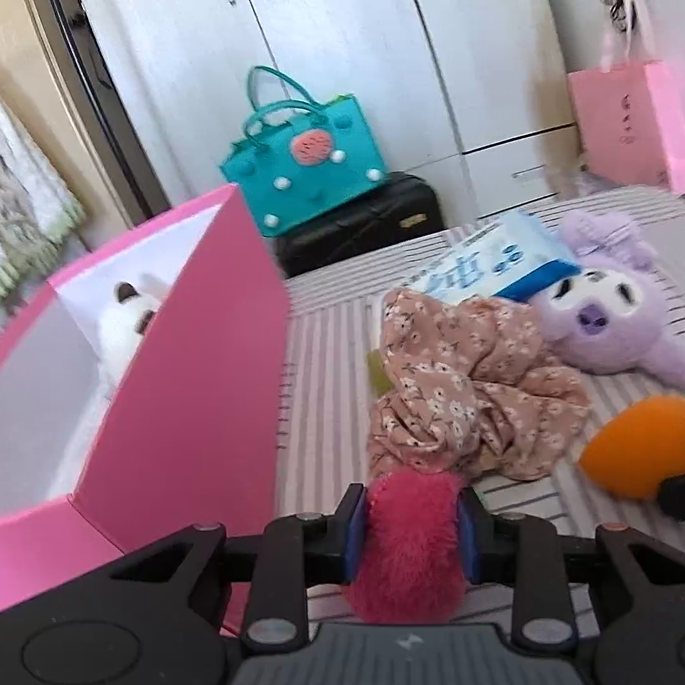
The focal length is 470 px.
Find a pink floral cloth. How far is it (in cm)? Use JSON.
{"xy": [461, 361], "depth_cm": 18.2}
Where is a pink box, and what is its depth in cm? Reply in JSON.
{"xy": [39, 480], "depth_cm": 26.0}
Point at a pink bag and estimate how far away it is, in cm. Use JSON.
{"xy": [631, 120], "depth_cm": 73.0}
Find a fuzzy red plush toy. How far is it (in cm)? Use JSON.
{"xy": [409, 579], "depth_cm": 12.8}
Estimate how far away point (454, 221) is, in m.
1.173
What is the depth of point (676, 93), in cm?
61.4
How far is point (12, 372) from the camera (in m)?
0.254
